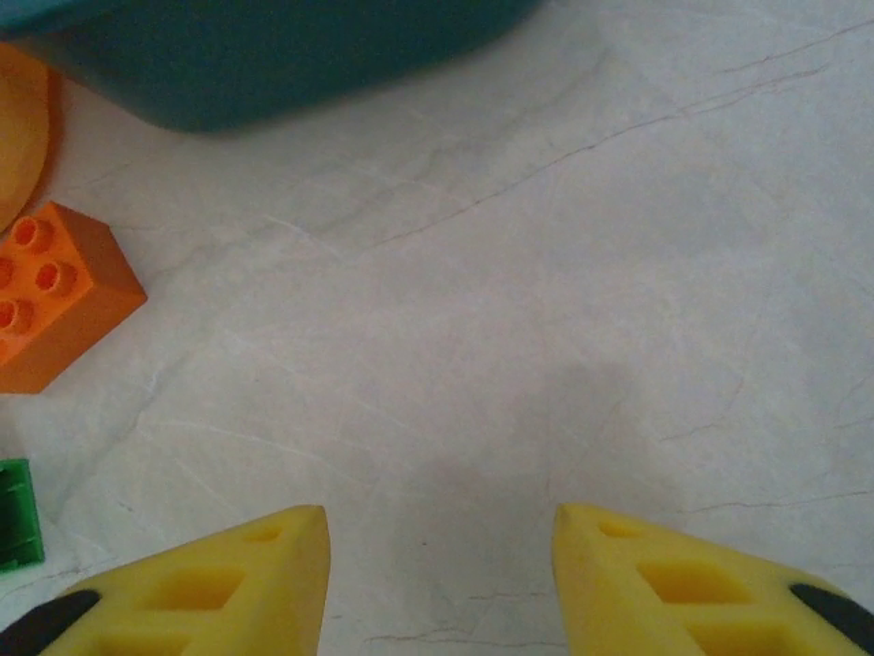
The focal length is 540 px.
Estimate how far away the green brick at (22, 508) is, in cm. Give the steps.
True span: about 3.0 cm
Endpoints: (22, 459), (22, 566)
Apparent span = 566 - 459 = 107 px
Depth = focal length * true span / apparent span = 540 * 3.0 / 107 = 15.1 cm
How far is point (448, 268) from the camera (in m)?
0.14
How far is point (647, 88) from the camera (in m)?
0.13
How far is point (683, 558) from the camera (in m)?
0.07
